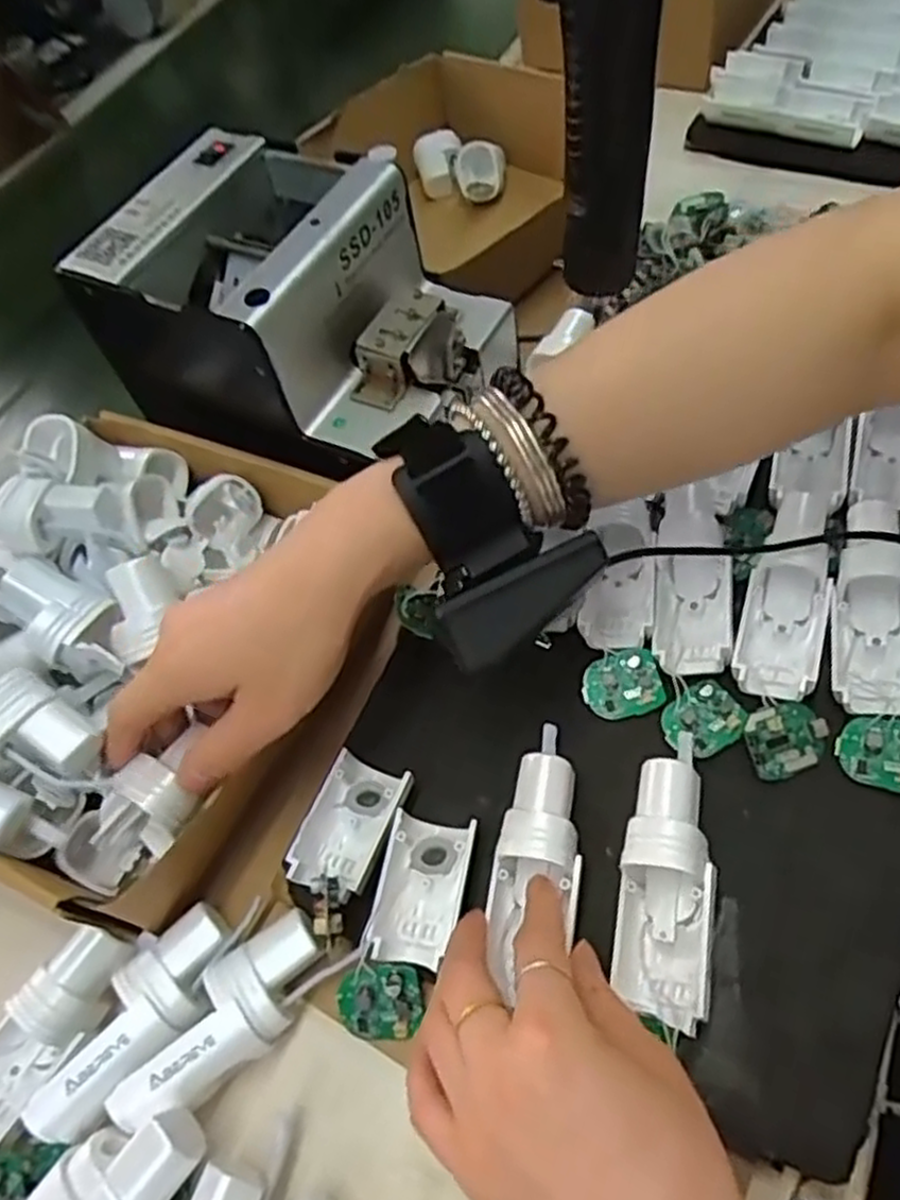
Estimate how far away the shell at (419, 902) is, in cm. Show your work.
Edge pixels: (472, 819), (430, 972)
Actual span ≈ 6.4 cm
Span in pixels = √((472 − 430)² + (972 − 819)²) = 159 px
Focal length ≈ 790 px
Distance = focal length × actual span ÷ span in pixels = 790 × 6.4 ÷ 159 = 31.8 cm
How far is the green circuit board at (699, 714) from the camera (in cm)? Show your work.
Edge pixels: (727, 690), (672, 749)
Actual span ≈ 3.5 cm
Span in pixels = √((727 − 672)² + (749 − 690)²) = 81 px
Distance = focal length × actual span ÷ span in pixels = 790 × 3.5 ÷ 81 = 34.1 cm
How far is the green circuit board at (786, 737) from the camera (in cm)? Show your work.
Edge pixels: (743, 736), (828, 736)
Actual span ≈ 3.6 cm
Span in pixels = 828 − 743 = 85 px
Distance = focal length × actual span ÷ span in pixels = 790 × 3.6 ÷ 85 = 33.5 cm
